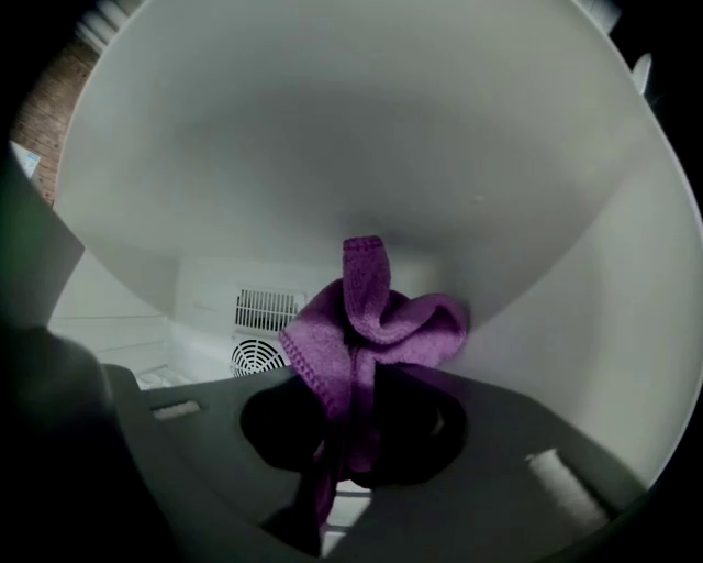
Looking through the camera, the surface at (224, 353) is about 16.9 cm away.
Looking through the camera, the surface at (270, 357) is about 16.4 cm away.
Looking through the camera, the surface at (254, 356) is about 16.4 cm away.
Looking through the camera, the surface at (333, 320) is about 9.0 cm away.
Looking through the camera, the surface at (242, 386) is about 5.5 cm away.
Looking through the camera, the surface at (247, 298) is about 17.9 cm away.
